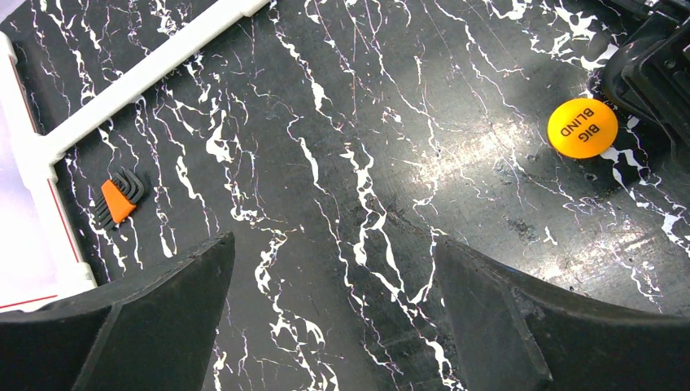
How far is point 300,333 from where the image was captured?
1.132 ft

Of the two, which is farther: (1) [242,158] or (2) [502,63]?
(1) [242,158]

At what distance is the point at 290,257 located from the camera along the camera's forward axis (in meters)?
0.352

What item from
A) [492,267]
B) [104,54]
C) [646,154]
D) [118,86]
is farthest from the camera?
[104,54]

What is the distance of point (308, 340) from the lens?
13.48 inches

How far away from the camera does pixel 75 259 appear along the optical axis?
411 millimetres

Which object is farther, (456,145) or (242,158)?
(242,158)

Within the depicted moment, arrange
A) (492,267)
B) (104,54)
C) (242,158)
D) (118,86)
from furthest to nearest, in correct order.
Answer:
(104,54) → (118,86) → (242,158) → (492,267)

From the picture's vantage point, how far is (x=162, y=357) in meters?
0.089

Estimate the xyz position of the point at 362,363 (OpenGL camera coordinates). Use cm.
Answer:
(2.2, -15.3, -32.6)

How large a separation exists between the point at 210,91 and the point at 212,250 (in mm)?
316

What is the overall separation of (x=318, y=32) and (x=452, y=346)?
32.4 centimetres

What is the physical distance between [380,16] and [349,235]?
213mm

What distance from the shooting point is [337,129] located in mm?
344

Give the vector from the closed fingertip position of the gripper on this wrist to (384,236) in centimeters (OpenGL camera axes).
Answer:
(4.5, -1.7, -17.6)

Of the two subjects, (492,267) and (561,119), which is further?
(561,119)

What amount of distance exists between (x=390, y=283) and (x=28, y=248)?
0.448 m

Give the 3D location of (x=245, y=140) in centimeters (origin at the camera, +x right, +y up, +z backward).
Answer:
(-9.9, 6.2, -37.5)

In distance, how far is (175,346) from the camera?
0.097 metres

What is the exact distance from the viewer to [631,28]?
276 mm

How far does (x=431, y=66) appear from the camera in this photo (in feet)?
1.053

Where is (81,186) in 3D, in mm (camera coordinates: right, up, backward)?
(-325, 15, -441)

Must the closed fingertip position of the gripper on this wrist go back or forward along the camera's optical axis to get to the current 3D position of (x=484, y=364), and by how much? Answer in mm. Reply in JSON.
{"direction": "back", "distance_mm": 50}

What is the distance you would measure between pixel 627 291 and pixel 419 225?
0.542ft

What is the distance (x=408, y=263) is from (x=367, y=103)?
15.4 cm

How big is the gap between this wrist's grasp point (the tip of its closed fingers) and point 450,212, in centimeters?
18.9

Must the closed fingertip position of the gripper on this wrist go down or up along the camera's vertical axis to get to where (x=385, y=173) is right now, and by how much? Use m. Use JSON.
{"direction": "up", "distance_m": 0.041}
